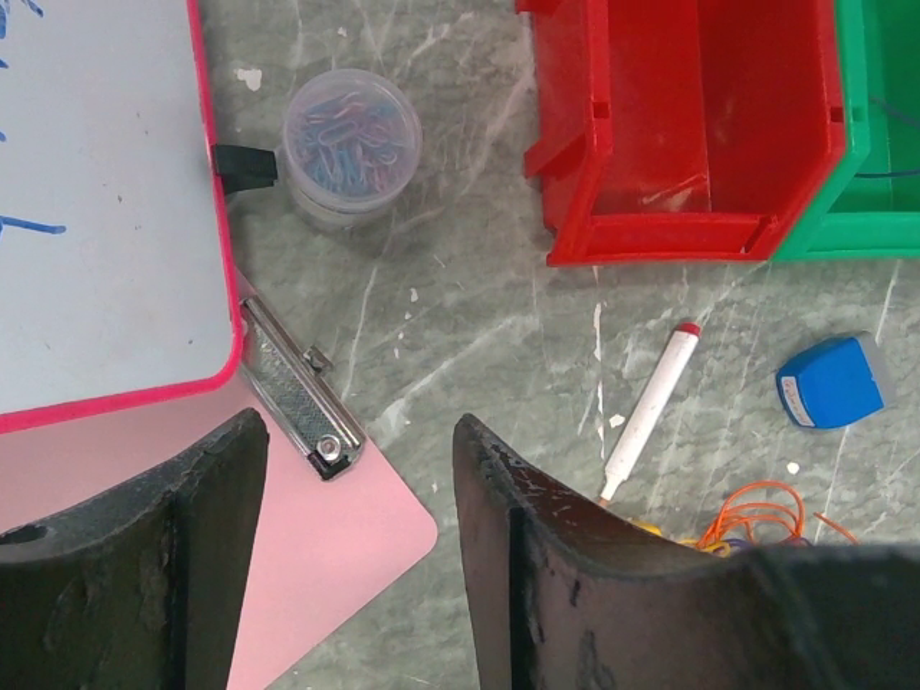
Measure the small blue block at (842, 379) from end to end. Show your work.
True span ≈ 5.7 cm
Edges: (784, 407), (883, 361)
Apparent span = √((883 − 784)² + (407 − 361)²) = 109 px
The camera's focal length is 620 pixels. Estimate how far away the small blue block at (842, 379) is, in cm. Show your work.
Distance = focal length × true span / apparent span = 620 × 5.7 / 109 = 32.4 cm
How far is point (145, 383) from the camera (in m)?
0.231
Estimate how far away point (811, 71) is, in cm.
27.8
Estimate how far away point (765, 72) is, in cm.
30.4
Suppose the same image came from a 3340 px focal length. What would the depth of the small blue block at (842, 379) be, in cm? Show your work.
Distance = focal length × true span / apparent span = 3340 × 5.7 / 109 = 174.7 cm
